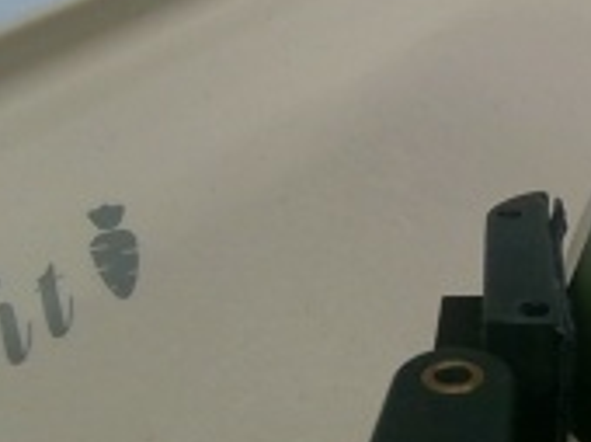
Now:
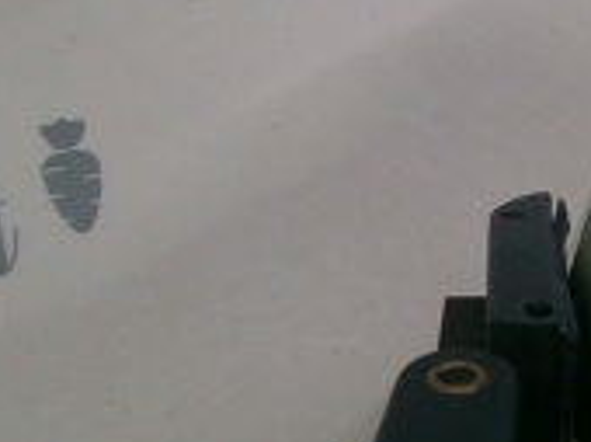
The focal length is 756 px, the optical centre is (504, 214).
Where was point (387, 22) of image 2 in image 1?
[377, 103]
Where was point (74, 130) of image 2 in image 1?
[116, 213]
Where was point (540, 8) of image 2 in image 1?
[512, 81]
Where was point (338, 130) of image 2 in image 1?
[336, 200]
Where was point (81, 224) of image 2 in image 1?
[123, 291]
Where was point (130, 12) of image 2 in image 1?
[159, 111]
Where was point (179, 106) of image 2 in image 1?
[201, 187]
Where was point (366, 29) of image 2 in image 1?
[359, 111]
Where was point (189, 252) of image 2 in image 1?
[212, 311]
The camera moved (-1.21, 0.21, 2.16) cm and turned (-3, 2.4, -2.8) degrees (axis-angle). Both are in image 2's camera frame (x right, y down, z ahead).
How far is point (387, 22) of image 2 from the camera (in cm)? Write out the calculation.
In image 1: (377, 103)
Lens distortion: small
Corrected for the turn = (377, 103) rotated by (3, -2.4, 2.8) degrees = (350, 54)
Disparity in x = 350 − 387 = -37 px
Pixels from centre = 350 − 504 = -154 px
Depth = (focal length × move right − pixels from centre × move ahead) / disparity = (756 × (-1.21) − (-154) × 2.16) / (-37) = (-914.76 − (-332.64)) / (-37) = -582.12 / (-37) = 15.7 cm
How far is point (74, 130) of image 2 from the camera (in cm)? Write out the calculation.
In image 1: (116, 213)
Lens distortion: small
Corrected for the turn = (116, 213) rotated by (3, -2.4, 2.8) degrees = (76, 153)
Disparity in y = 153 − 130 = 23 px
Pixels from centre = 153 − 214 = -61 px
Depth = (focal length × move down − pixels from centre × move ahead) / disparity = (756 × 0.21 − (-61) × 2.16) / 23 = (158.76 − (-131.76)) / 23 = 290.52 / 23 = 12.6 cm
